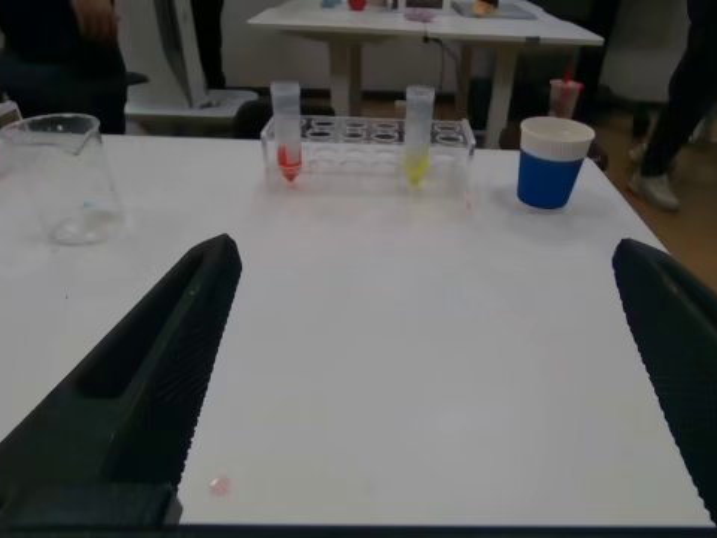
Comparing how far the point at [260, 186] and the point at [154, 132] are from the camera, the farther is the point at [154, 132].
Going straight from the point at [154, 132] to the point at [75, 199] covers 77.7 inches.
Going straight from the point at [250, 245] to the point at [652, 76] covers 144.1 inches.
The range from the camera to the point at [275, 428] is 12.3 inches.
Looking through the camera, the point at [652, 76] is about 125.2 inches away.
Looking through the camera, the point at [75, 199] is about 18.3 inches away.
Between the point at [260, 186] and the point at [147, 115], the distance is 73.5 inches.
